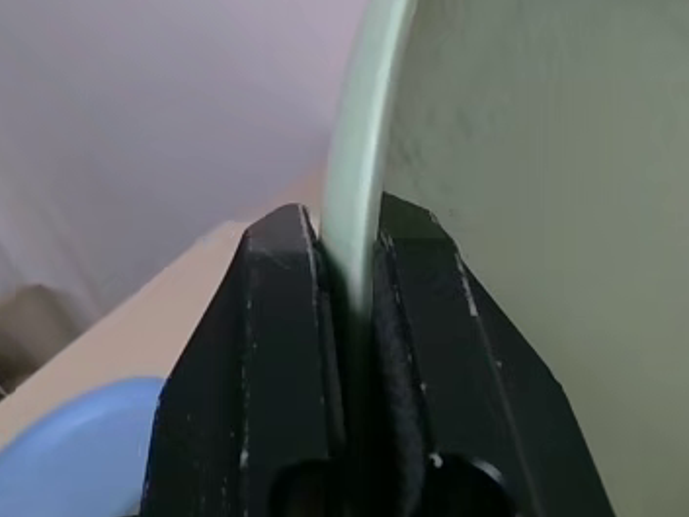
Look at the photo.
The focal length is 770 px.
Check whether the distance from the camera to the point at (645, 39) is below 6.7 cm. no
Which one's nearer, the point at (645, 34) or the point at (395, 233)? the point at (395, 233)
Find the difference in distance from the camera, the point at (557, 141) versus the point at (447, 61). 2.5 cm
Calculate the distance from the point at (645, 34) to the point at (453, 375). 12.3 cm
